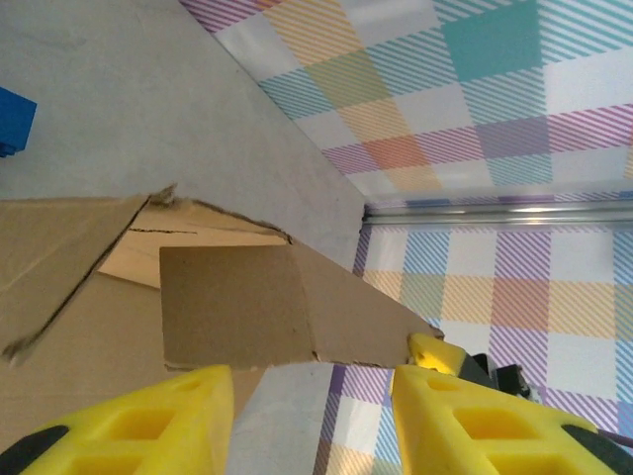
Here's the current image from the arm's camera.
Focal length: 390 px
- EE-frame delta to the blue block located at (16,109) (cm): left 22; up 3; forward 23
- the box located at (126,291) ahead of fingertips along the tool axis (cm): 25
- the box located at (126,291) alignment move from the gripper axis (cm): left 18; down 14
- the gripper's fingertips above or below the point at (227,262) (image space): below
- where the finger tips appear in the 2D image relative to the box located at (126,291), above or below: below
